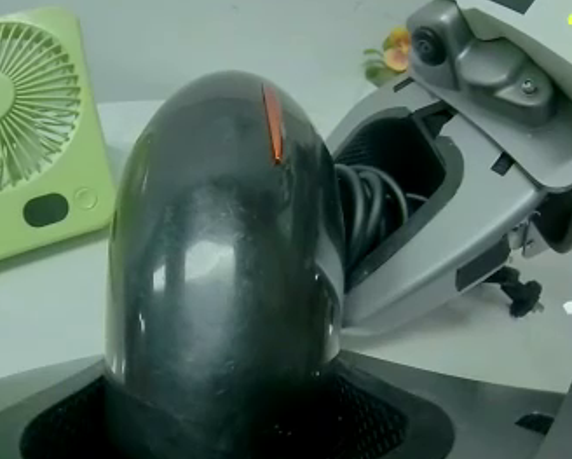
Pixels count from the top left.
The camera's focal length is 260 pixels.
Q1. How far back from the lens is pixel (264, 238)? No need to be exact.
A1. approx. 0.08 m

Q2. Say the depth of pixel (30, 348). No need to be exact.
A2. approx. 0.09 m

Q3. How far is pixel (426, 257) from me, looking through this camera? No need to be exact.
A3. approx. 0.09 m

Q4. how about pixel (257, 147), is it farther than 0.043 m from the camera
(Y/N)
A4. Y

Q5. Depth to pixel (30, 95), please. No need to be exact.
A5. approx. 0.10 m

Q6. Tell me the distance from the viewpoint to pixel (40, 330). No need to be exact.
A6. approx. 0.09 m

